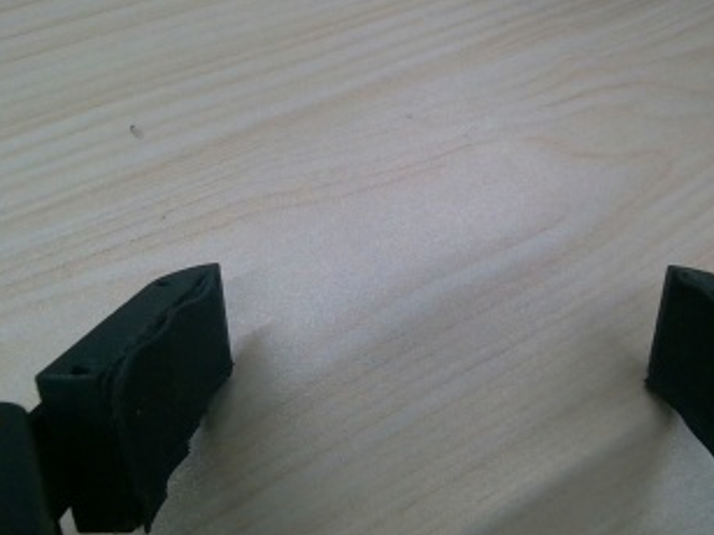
the spot at (166, 210)/the spot at (319, 398) closer to camera:
the spot at (319, 398)
range to the spot at (312, 417):
9.7 cm
est. distance the spot at (166, 210) to the spot at (480, 191):
7.4 cm
